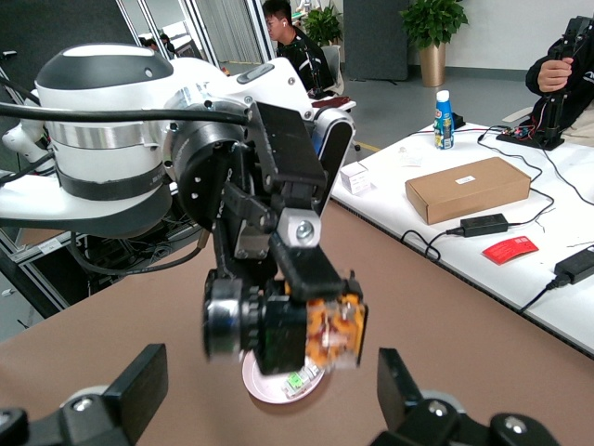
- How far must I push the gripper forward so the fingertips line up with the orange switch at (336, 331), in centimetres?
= 2.9
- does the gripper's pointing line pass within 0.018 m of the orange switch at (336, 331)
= nope
